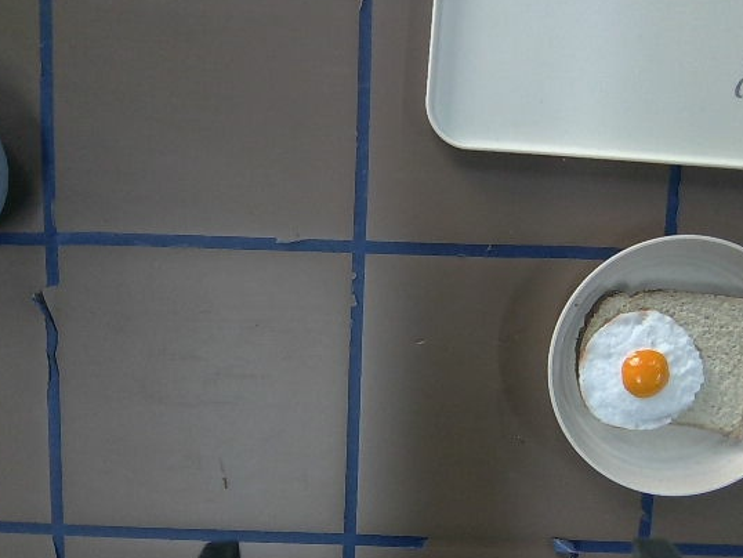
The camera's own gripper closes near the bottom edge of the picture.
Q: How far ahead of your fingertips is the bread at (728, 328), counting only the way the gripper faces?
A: Estimated 0.327 metres.
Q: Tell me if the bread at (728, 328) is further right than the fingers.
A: yep
